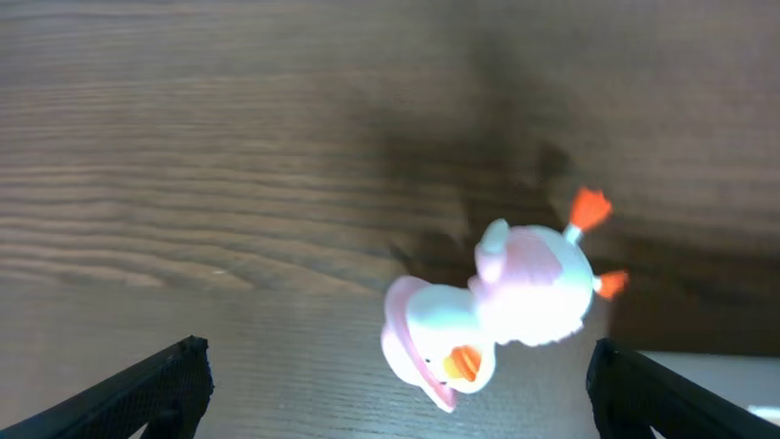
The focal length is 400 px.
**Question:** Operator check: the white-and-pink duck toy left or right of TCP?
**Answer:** right

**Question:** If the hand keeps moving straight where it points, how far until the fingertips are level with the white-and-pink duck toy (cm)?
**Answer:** 7.1

